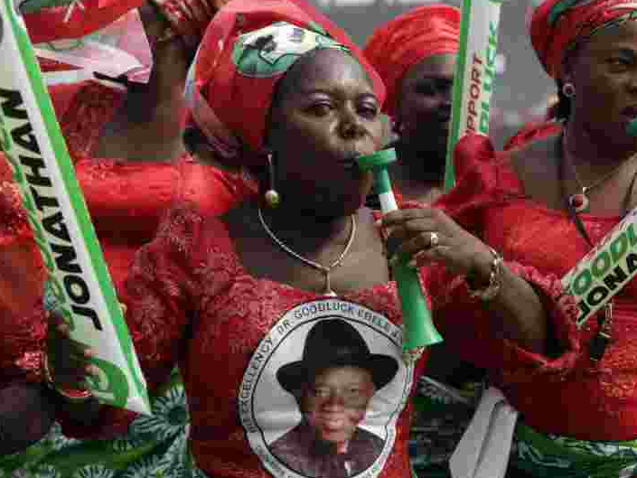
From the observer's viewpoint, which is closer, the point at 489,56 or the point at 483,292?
the point at 483,292

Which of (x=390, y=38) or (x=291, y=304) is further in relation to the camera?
(x=390, y=38)

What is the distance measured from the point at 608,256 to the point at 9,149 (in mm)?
1430

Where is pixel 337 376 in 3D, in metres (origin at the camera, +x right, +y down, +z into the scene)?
(0.04, 0.30, 3.38)

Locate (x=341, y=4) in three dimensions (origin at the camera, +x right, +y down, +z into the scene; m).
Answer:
(0.30, -3.15, 20.95)

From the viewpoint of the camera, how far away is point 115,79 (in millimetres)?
4700

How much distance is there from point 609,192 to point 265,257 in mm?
957

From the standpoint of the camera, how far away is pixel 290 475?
3343mm

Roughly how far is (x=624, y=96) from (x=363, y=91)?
718mm

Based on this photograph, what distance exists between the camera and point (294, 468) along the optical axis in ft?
11.0

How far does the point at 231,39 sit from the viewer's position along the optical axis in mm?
3667

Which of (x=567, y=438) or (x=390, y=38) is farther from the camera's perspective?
(x=390, y=38)

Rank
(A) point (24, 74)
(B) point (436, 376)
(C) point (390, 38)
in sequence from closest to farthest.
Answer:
(A) point (24, 74), (B) point (436, 376), (C) point (390, 38)

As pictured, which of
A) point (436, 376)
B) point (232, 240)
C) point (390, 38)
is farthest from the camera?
point (390, 38)

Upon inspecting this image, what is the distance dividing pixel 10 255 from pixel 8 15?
2.45 ft

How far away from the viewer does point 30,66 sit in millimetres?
2938

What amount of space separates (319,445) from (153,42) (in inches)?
69.7

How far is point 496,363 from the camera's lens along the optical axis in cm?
370

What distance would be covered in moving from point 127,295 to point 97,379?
0.26 meters

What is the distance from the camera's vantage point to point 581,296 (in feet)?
12.0

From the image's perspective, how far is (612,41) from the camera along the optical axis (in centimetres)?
380

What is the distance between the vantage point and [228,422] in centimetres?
340

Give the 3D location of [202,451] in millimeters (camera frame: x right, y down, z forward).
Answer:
(-257, 473, 3478)
